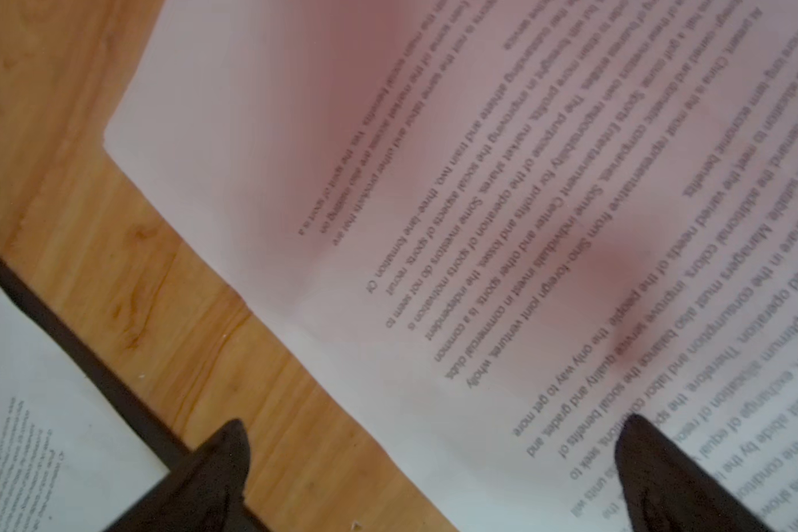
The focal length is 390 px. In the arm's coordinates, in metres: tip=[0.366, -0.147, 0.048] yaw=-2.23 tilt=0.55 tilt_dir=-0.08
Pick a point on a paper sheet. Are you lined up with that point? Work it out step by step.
Paper sheet: at (577, 150)
Spot straight below the gripper: (464, 380)
Offset right in the image ≈ 0.034 m
Offset up in the image ≈ 0.068 m
Image right, in the arm's axes = (cos(yaw), sin(yaw)) = (cos(-2.23), sin(-2.23)) = (-0.612, -0.790)
Image up, in the arm's axes = (-sin(yaw), cos(yaw)) = (0.790, -0.612)
Move = offset right · image right + offset up · image up = 0.034 · (-0.612, -0.790) + 0.068 · (0.790, -0.612) = (0.033, -0.068) m
Target = tip + move = (0.366, -0.147) + (0.033, -0.068) = (0.399, -0.215) m
Distance to move = √(0.033² + (-0.068)²) = 0.076 m
Lined up (within 0.02 m)? 0.076 ≥ 0.02, so no
